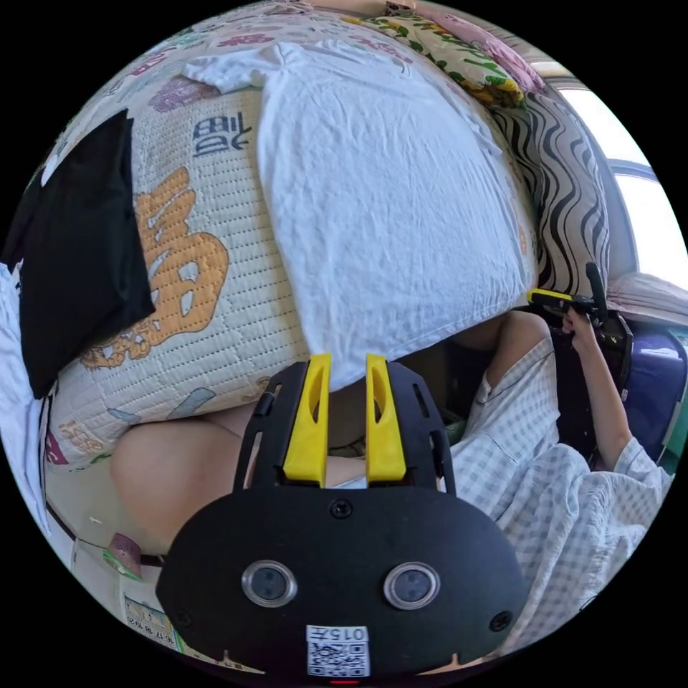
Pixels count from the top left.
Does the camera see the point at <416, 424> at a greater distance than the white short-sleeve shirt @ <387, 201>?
No
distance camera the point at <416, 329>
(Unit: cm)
28.2
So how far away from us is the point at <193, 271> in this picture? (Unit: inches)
5.9
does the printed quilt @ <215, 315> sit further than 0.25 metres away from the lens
No
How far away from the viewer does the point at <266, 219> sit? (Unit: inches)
6.8
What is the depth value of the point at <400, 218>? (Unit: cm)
23.7
